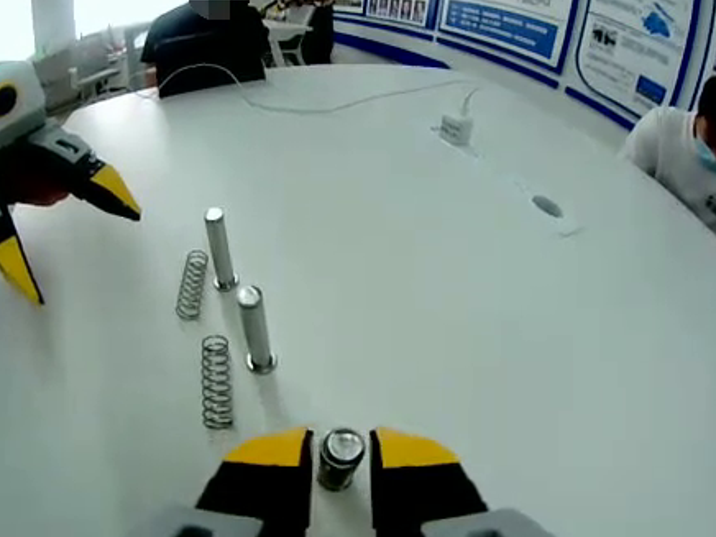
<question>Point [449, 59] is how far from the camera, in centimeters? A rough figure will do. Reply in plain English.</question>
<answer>From the lens, point [449, 59] is about 241 cm away.</answer>
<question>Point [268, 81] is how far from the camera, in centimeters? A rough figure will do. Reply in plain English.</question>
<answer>From the lens, point [268, 81] is about 62 cm away.</answer>
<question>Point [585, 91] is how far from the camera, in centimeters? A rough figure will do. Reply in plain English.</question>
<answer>From the lens, point [585, 91] is about 154 cm away.</answer>
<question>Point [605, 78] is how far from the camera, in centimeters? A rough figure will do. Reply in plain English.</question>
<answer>From the lens, point [605, 78] is about 138 cm away.</answer>
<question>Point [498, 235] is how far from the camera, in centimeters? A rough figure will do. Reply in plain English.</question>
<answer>From the lens, point [498, 235] is about 31 cm away.</answer>
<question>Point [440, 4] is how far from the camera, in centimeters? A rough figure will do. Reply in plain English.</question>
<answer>From the lens, point [440, 4] is about 218 cm away.</answer>
